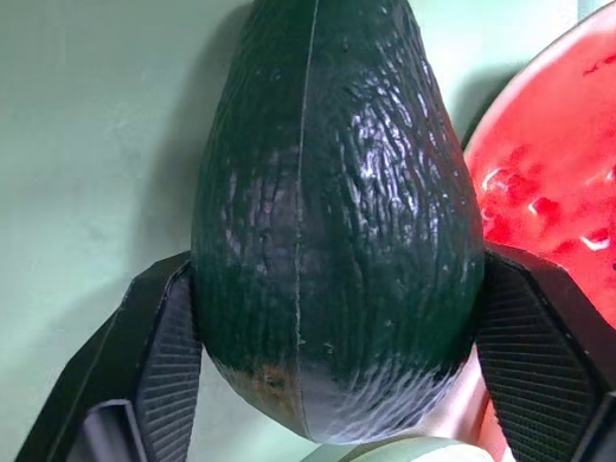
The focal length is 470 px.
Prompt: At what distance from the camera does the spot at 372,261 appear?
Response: Somewhere near 6.7 cm.

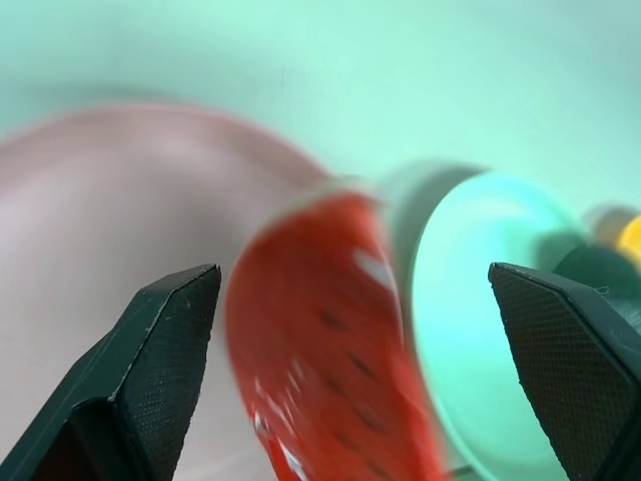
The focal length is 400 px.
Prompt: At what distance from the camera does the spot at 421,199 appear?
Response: Somewhere near 24.3 cm.

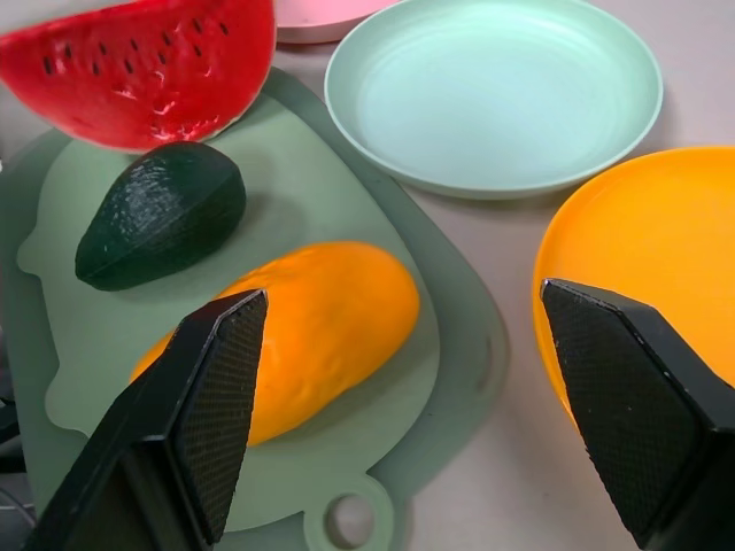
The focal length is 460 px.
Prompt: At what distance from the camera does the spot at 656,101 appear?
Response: Somewhere near 24.4 cm.

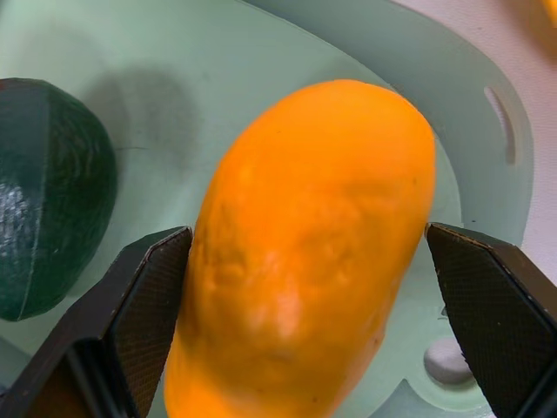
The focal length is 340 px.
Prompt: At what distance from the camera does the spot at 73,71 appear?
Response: Somewhere near 14.5 cm.

